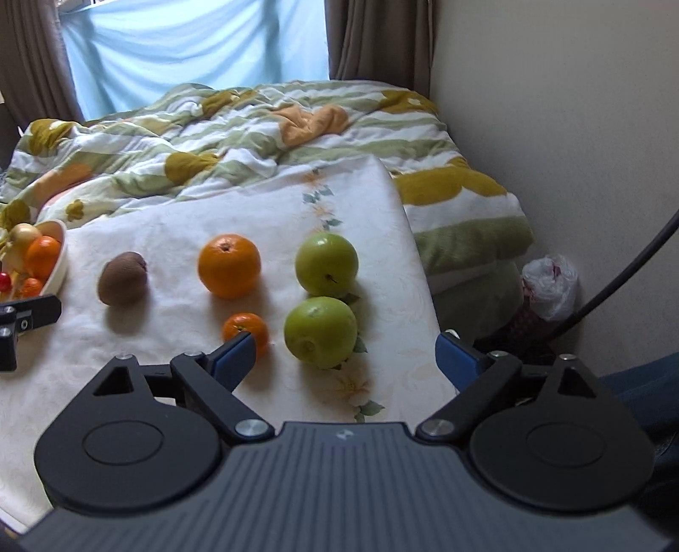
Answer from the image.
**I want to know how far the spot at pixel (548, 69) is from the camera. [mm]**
502 mm from the camera.

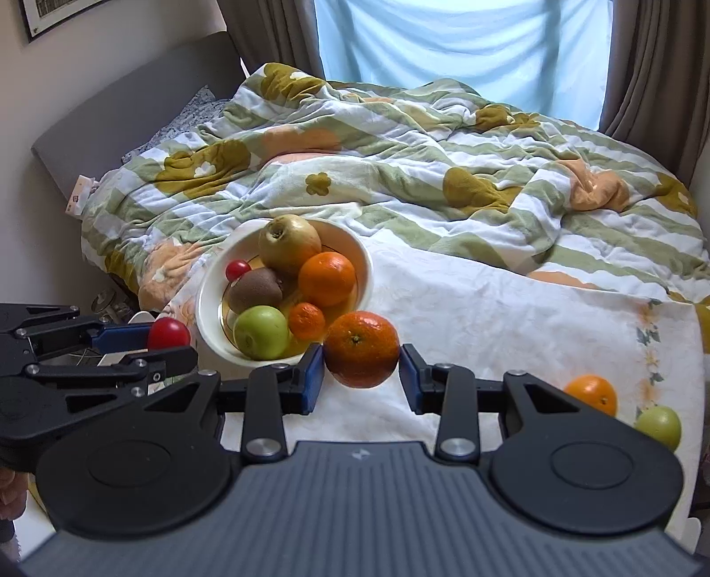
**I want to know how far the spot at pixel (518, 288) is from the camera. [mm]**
333 mm from the camera.

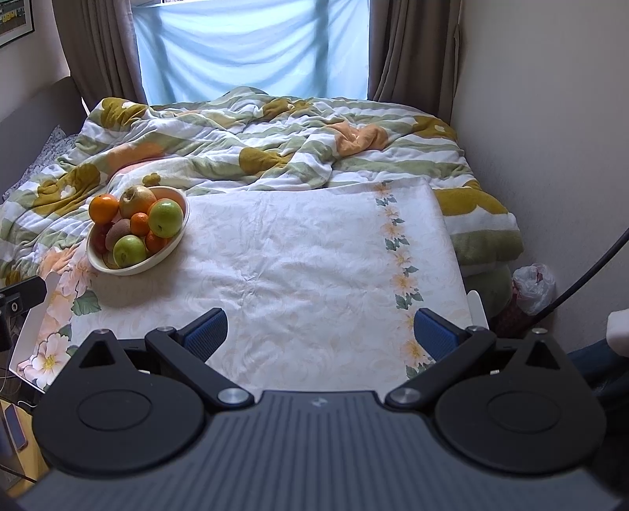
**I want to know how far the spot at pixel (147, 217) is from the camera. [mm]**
386 mm from the camera.

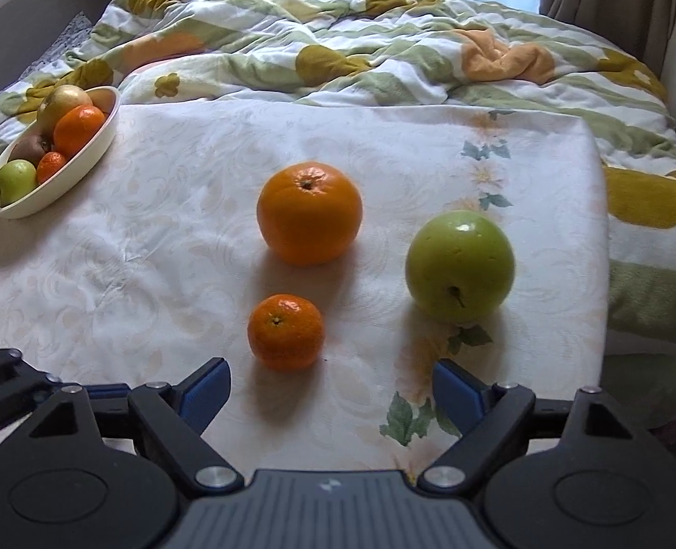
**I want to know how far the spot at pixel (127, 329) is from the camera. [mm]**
208 mm from the camera.

